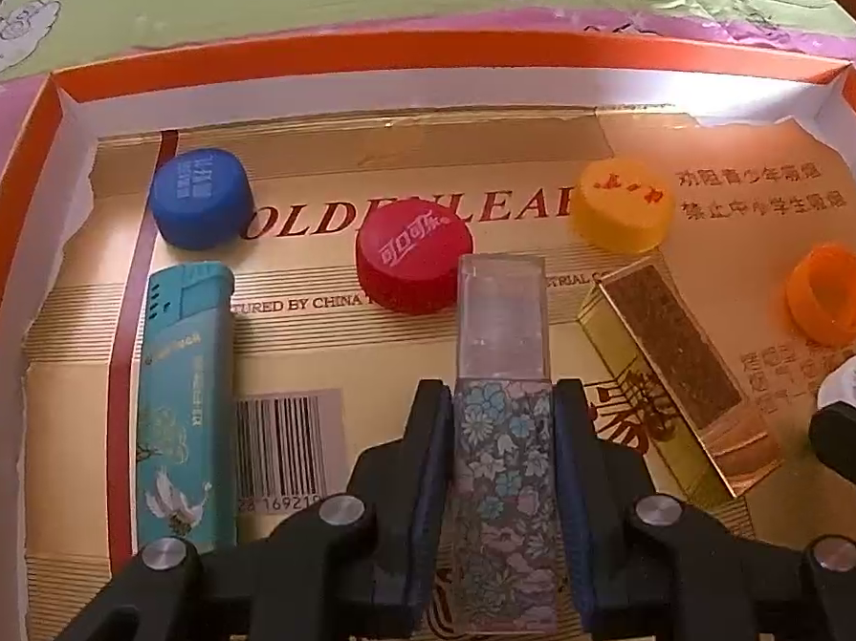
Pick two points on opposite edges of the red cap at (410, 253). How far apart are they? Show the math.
Real size ≈ 2.9 cm
Edges: (392, 308), (429, 201)
Size in pixels = √((429 − 392)² + (308 − 201)²) = 113 px
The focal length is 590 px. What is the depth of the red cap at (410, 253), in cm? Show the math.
Distance = focal length × real size ÷ size in pixels = 590 × 2.9 ÷ 113 = 15.1 cm
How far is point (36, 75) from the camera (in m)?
0.184
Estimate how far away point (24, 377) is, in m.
0.112
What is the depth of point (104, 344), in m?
0.124
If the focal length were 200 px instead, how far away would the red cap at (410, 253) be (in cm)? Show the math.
Distance = focal length × real size ÷ size in pixels = 200 × 2.9 ÷ 113 = 5.1 cm
